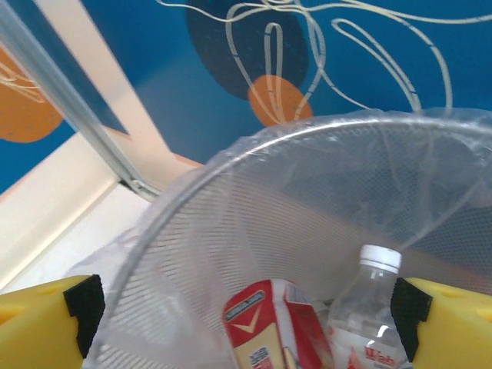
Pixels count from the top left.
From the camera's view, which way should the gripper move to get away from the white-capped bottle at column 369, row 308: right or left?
Left.
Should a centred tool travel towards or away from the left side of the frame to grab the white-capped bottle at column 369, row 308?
Away from.
